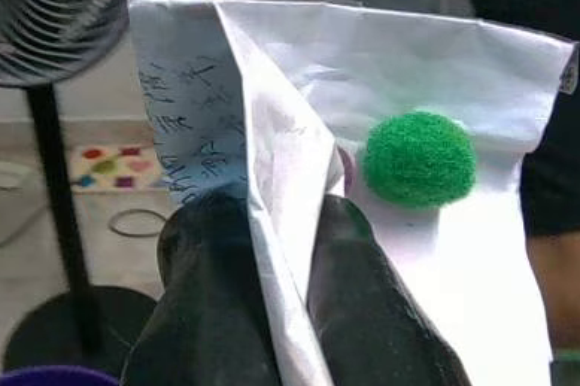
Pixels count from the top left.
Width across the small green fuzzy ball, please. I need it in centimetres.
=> 2 centimeters
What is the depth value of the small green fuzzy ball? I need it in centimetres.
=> 11 centimeters
